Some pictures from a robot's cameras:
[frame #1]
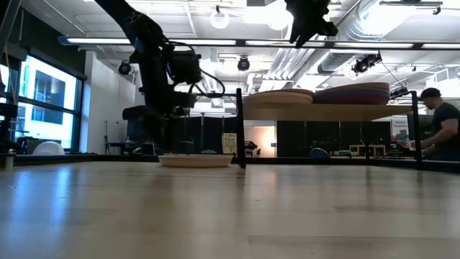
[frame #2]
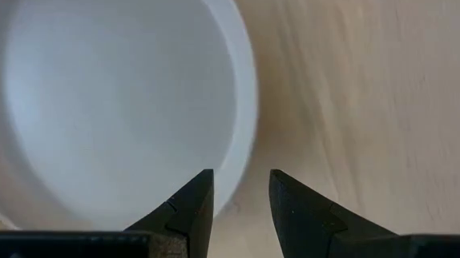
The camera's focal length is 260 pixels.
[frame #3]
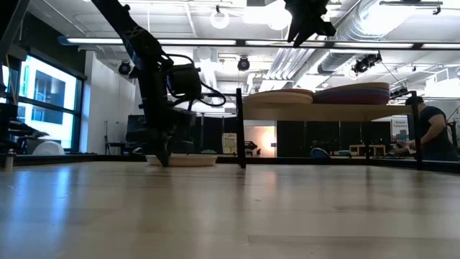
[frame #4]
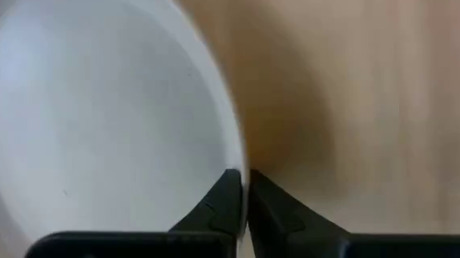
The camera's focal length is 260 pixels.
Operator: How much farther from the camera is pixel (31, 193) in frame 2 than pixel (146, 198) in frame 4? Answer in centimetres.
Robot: 3.6 cm
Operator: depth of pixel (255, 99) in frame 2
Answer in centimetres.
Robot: about 13.7 cm
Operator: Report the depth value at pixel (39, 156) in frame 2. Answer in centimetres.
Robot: about 16.3 cm
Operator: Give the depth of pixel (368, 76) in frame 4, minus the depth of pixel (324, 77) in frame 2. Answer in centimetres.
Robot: -4.3 cm
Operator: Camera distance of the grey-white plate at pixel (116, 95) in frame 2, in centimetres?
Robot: about 14.9 cm
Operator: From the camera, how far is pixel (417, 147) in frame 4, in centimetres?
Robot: about 9.2 cm
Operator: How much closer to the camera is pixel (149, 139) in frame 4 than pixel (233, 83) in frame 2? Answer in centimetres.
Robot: 2.1 cm
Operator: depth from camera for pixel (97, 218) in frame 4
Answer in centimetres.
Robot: about 14.2 cm
